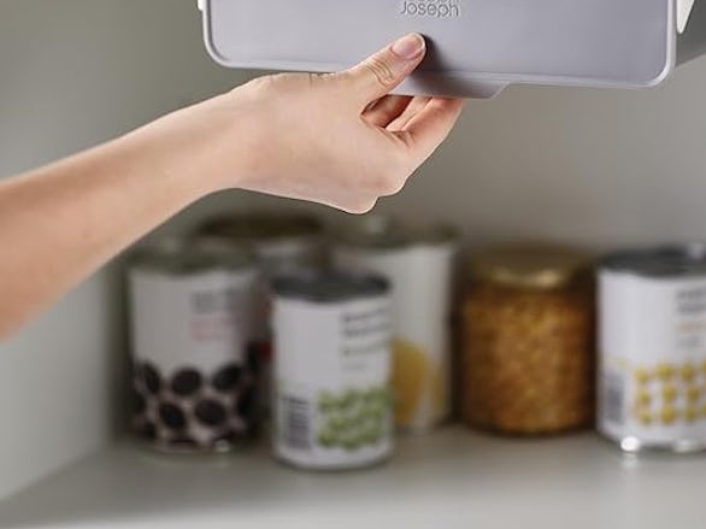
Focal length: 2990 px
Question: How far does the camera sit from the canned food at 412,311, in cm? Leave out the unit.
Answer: 167

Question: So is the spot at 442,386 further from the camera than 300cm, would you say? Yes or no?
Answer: no

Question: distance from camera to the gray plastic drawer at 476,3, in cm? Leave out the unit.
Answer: 136

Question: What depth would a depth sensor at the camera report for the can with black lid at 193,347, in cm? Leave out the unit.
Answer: 164

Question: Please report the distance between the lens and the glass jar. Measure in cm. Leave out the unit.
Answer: 164

